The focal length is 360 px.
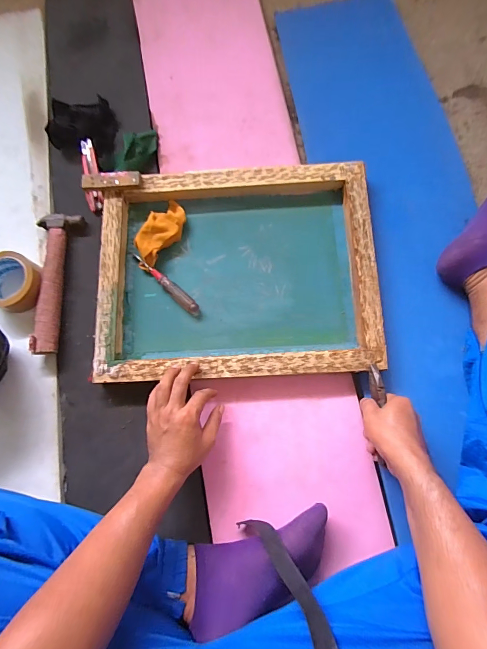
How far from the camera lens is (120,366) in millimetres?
579

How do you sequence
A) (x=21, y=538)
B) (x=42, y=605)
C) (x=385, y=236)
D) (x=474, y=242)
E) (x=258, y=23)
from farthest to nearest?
1. (x=258, y=23)
2. (x=385, y=236)
3. (x=474, y=242)
4. (x=21, y=538)
5. (x=42, y=605)

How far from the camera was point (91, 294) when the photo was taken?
615mm

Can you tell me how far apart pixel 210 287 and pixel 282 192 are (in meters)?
0.216

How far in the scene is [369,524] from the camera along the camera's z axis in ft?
1.738

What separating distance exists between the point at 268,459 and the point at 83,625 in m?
0.311

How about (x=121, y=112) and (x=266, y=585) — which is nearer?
(x=266, y=585)

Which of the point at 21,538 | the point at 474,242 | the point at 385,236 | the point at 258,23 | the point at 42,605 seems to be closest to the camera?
the point at 42,605

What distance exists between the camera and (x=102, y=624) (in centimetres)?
35.4

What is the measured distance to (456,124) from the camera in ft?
2.262

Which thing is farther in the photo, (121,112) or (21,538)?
(121,112)

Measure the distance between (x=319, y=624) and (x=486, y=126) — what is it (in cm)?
85.4

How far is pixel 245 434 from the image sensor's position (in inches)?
22.91

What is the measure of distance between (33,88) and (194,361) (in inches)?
25.11

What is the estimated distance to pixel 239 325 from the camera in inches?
24.48

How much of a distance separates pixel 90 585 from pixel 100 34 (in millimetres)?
918

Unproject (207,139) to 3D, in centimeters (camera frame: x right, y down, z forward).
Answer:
(-7.0, -35.8, 69.4)

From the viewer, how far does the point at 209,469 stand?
1.871ft

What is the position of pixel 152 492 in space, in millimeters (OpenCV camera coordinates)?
(-115, 212, 453)

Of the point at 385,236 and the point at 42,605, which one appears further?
the point at 385,236

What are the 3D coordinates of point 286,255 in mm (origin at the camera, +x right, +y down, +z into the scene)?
(78, -123, 640)

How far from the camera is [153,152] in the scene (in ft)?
2.228

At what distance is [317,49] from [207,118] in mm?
264
